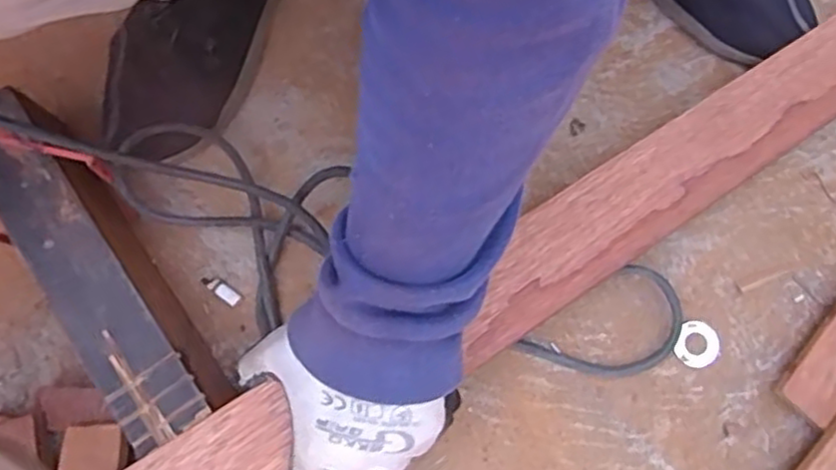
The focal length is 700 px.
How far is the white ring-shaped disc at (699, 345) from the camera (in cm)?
48.9
